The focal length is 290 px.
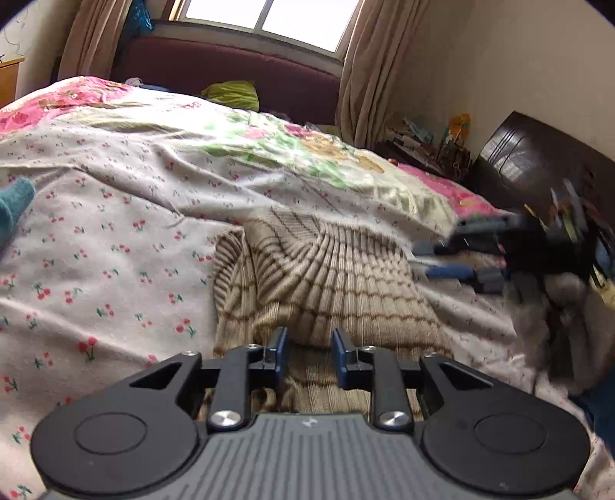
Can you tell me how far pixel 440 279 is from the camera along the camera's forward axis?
404mm

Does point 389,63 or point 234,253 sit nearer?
point 234,253

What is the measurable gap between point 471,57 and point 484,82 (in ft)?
0.918

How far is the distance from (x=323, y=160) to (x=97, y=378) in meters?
0.642

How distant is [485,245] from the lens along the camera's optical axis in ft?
0.740

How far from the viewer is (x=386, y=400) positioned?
6.8cm

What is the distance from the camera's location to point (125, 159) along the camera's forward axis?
0.316m

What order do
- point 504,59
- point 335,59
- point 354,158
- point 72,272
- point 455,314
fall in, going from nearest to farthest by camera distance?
point 72,272 < point 455,314 < point 354,158 < point 504,59 < point 335,59

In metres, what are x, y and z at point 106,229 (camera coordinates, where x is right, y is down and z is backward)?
(-0.193, -0.036, -0.221)

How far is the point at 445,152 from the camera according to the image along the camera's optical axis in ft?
4.500

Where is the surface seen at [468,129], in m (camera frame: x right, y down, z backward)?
(1.017, -0.880, -1.472)

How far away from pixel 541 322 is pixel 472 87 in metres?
1.930

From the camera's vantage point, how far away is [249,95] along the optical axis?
1536 millimetres

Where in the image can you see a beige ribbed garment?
(327,277)

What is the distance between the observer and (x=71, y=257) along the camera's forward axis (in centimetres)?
17.2

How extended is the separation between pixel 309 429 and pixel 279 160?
51.5cm

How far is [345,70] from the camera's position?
161.7cm
